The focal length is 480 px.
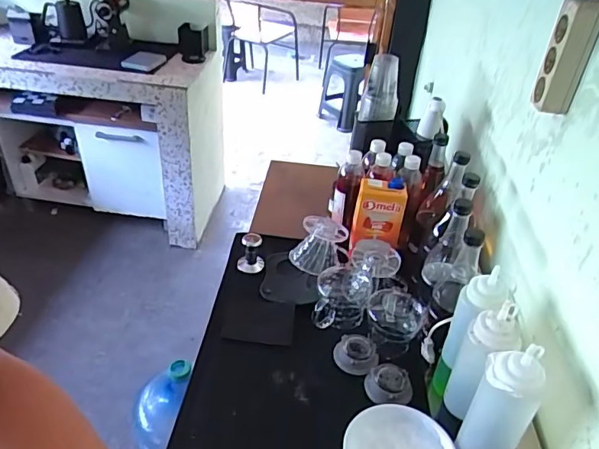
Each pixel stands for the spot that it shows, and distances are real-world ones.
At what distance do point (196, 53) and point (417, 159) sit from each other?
1615 mm

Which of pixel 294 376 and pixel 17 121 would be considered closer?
pixel 294 376

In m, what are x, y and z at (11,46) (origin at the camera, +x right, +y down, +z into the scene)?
(-1.391, -0.859, 2.339)

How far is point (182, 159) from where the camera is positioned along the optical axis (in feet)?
7.154

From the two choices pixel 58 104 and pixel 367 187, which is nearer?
pixel 367 187

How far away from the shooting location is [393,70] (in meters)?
1.200

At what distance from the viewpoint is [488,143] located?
108.0 cm

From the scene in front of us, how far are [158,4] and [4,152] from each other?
1118 millimetres

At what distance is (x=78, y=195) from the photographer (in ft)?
8.417

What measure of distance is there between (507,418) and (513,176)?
0.466 meters

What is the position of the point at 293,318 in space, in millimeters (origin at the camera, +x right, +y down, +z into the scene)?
(-13, 182, 935)

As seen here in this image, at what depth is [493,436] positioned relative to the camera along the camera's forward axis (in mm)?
670

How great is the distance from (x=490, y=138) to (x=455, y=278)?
399 mm

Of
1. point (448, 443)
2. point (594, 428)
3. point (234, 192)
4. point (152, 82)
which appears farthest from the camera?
point (234, 192)

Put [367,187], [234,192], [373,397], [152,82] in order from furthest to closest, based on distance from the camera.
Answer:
1. [234,192]
2. [152,82]
3. [367,187]
4. [373,397]

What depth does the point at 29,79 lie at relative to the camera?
6.828ft

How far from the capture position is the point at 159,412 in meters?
1.251

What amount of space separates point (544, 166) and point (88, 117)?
2.042 metres

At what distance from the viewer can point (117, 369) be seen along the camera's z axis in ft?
6.004

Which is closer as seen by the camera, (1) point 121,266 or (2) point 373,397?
(2) point 373,397

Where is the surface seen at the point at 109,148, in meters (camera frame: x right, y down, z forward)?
(-0.911, -0.365, 2.319)

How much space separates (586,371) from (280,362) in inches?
18.73

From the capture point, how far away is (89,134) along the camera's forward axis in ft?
7.632
